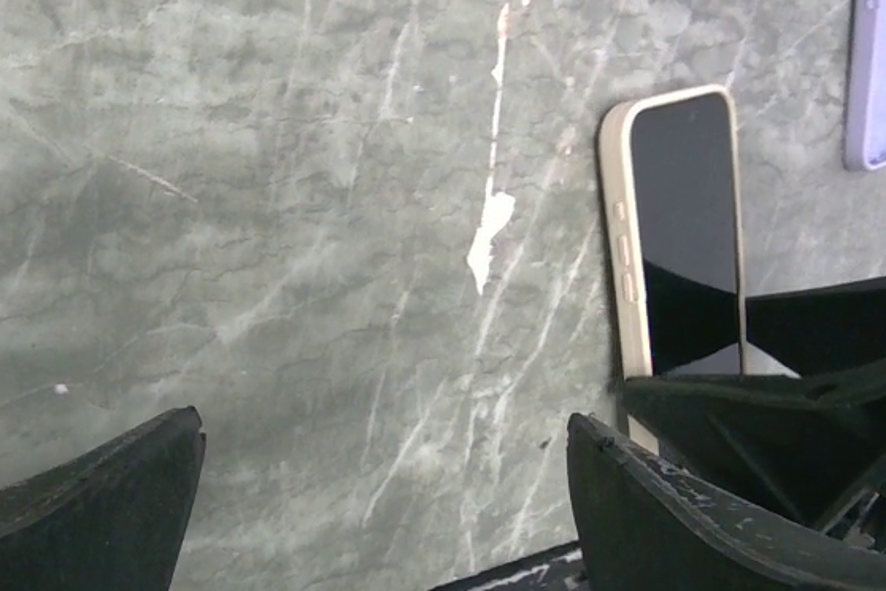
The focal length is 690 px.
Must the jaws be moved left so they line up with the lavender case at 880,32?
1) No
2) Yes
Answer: 1
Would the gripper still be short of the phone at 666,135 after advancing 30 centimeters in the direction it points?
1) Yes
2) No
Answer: 2
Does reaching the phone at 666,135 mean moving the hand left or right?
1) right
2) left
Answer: 1
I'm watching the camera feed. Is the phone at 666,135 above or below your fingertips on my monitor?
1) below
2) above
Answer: 2
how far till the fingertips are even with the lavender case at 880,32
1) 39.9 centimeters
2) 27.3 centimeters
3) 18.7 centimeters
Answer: 2
